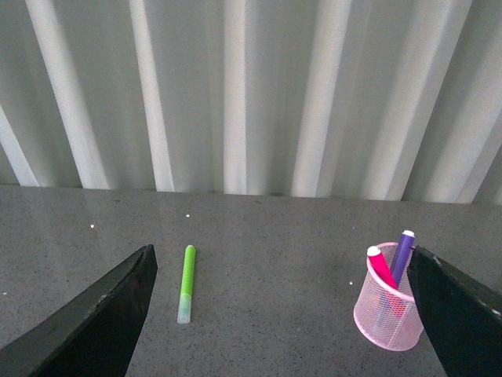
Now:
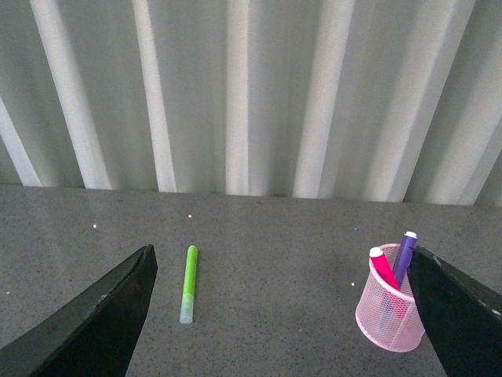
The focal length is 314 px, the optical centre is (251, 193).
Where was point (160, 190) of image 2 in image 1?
[158, 190]
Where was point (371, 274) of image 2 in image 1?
[369, 273]
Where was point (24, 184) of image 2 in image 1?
[21, 185]
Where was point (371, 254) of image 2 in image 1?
[369, 253]
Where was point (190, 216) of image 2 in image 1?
[188, 215]
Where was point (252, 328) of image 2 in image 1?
[250, 328]
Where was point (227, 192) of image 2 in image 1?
[225, 191]
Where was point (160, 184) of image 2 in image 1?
[158, 183]
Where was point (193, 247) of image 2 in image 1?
[191, 247]
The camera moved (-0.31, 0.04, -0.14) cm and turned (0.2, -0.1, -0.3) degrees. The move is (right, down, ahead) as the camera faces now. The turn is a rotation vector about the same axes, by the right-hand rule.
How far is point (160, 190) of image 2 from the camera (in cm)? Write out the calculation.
Same point in image 1: (158, 190)
Lens distortion: small
With the camera's turn undone = (158, 190) rotated by (-0.2, 0.1, 0.3) degrees = (159, 191)
Disparity in x = 159 − 160 = -1 px, too small to triangulate
Depth ≈ 67.7 cm
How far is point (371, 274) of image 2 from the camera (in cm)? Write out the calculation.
Same point in image 1: (369, 273)
Lens distortion: small
With the camera's turn undone = (369, 273) rotated by (-0.2, 0.1, 0.3) degrees = (369, 275)
Disparity in x = 369 − 371 = -2 px, too small to triangulate
Depth ≈ 36.3 cm
